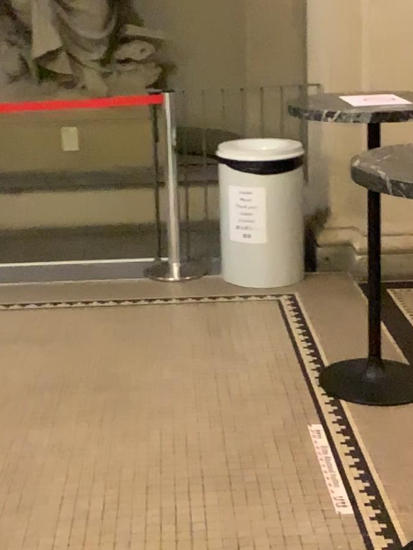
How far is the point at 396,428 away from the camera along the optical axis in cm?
353

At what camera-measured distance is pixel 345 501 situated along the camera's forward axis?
3.06 metres

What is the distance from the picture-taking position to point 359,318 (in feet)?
15.1

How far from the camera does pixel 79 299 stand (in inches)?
197

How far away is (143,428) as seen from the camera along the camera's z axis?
360 centimetres

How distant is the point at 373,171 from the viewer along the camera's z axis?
7.42 feet

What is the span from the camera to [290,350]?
4264mm

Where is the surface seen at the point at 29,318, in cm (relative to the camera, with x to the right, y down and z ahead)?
(-86, 21, 477)

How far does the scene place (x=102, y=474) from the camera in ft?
10.8

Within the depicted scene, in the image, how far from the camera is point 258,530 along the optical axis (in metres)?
2.95
